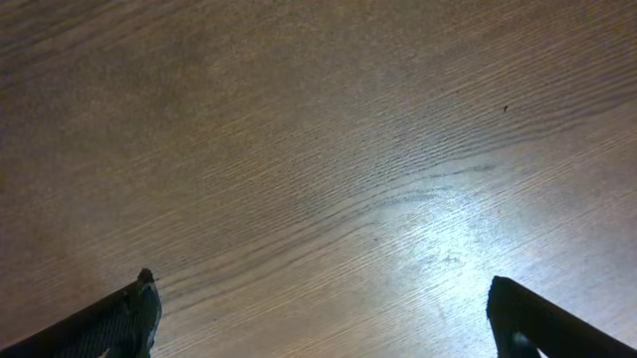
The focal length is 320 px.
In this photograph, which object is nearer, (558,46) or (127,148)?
(127,148)

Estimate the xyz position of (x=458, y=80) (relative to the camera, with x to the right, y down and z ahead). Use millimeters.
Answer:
(95, -65, 214)

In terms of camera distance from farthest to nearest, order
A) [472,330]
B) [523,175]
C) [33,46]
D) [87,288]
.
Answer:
[472,330] > [523,175] > [87,288] > [33,46]

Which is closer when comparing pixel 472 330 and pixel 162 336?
pixel 162 336

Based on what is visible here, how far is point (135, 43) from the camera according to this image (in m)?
0.18

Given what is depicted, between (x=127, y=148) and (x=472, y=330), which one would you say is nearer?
(x=127, y=148)

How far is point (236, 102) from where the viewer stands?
0.19m

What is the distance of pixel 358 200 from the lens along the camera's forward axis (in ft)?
0.73

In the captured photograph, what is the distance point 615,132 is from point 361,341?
0.26 m

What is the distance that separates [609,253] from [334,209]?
0.25m

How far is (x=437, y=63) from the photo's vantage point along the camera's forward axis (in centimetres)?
20.9

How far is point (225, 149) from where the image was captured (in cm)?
19.9

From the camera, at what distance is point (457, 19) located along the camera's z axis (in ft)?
0.67

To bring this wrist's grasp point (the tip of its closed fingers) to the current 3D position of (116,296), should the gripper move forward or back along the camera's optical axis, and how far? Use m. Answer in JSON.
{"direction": "back", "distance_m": 0.018}

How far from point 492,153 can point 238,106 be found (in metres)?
0.18

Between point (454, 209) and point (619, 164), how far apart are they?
145 mm

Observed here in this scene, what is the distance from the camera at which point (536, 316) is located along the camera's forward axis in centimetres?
7.4

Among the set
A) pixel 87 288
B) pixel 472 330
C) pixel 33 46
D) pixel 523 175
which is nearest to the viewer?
pixel 33 46

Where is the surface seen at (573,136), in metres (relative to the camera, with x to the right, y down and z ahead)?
(0.195, -0.031, 0.241)

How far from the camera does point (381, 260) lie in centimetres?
23.9

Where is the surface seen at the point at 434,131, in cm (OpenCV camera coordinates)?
(8.1, -3.2, 22.0)

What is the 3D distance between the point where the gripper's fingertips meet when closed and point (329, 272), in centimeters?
14.3

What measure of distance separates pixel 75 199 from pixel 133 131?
5.5 cm

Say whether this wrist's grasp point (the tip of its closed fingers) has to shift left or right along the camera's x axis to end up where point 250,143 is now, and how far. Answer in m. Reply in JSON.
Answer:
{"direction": "left", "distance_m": 0.040}

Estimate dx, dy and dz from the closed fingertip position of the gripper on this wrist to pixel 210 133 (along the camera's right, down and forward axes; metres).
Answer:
(-0.063, -0.062, 0.101)

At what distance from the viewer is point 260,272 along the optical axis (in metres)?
0.22
